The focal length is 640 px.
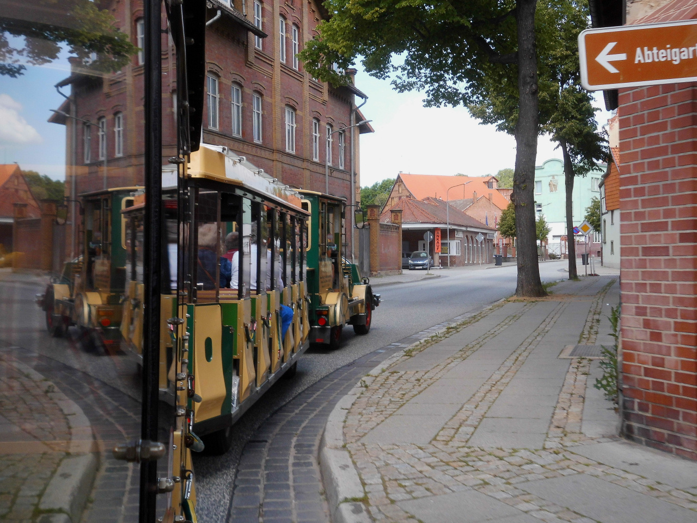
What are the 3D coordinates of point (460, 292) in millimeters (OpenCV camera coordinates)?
(4215, 1174, 24141)

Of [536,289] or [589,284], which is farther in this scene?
[589,284]

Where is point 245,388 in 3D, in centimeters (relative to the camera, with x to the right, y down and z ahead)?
(-76, 93, 473)

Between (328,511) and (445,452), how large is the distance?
3.26 ft

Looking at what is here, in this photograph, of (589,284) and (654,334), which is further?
(589,284)

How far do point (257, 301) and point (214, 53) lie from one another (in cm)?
1983

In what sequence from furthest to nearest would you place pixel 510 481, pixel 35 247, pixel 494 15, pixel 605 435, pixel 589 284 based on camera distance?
pixel 589 284 → pixel 494 15 → pixel 605 435 → pixel 510 481 → pixel 35 247

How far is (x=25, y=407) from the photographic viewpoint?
1028 millimetres

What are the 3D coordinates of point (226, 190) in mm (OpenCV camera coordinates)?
(-850, -496, 4496)

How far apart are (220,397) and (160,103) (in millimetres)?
2986

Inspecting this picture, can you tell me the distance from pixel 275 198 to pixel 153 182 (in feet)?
14.3

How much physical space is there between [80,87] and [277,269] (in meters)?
4.90

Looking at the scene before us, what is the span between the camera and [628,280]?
450cm

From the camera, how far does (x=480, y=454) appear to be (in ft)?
14.1

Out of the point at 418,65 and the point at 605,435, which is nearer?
the point at 605,435

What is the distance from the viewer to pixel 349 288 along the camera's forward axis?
454 inches

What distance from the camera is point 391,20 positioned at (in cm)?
1767

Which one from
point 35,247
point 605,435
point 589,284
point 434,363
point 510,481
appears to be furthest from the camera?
point 589,284

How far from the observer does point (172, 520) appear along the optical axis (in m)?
2.23

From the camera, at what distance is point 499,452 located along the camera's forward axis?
4320 millimetres

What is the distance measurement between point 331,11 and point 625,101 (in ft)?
52.5

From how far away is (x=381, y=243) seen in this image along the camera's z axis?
3941cm

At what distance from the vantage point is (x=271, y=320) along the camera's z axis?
19.0ft
